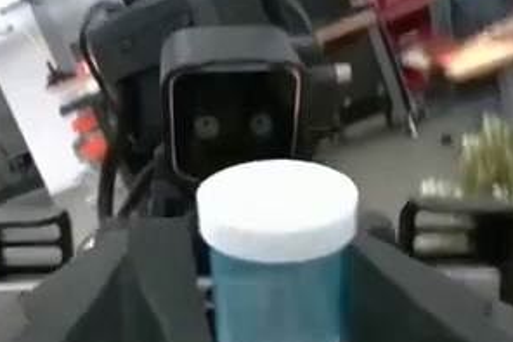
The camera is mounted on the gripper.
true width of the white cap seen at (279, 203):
1.0 in
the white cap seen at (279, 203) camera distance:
3.6 in
